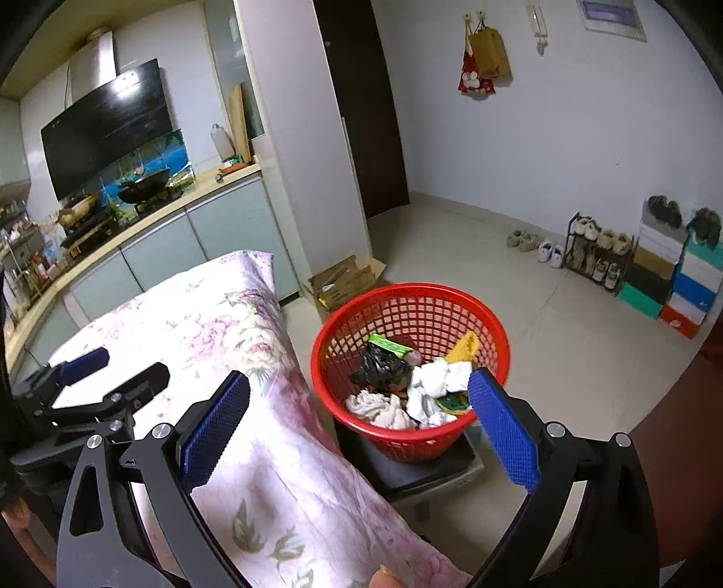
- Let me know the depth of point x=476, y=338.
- Roughly 30.1 cm.
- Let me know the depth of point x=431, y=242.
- Roughly 178.4 cm.
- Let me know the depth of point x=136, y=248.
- Roughly 92.0 cm.
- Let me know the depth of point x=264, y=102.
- Roughly 77.3 cm.
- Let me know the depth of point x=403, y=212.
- Roughly 226.6 cm.
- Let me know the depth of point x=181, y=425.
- Roughly 6.7 cm.
